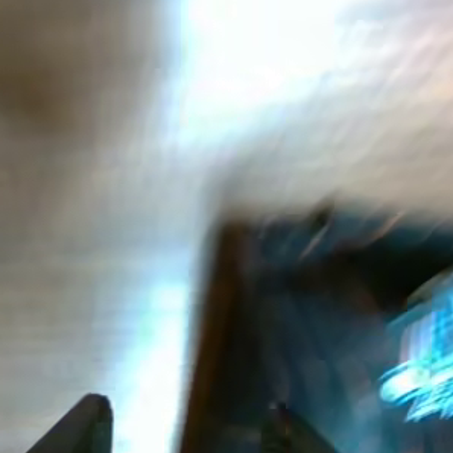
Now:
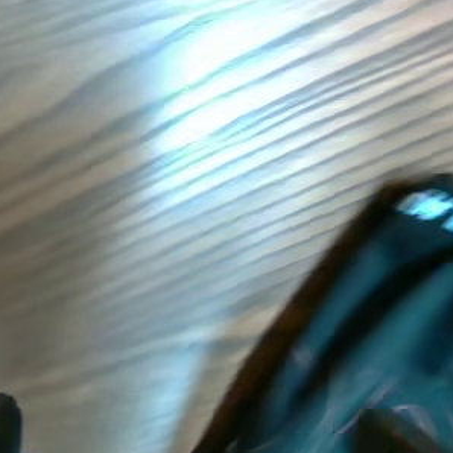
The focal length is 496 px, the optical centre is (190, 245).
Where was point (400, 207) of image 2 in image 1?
moved
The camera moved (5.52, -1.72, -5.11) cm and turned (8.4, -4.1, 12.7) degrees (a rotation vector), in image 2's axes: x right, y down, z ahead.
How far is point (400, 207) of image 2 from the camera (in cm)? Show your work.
Match in image 1: it moved, so can't triangulate
Estimated depth ≈ 18.8 cm
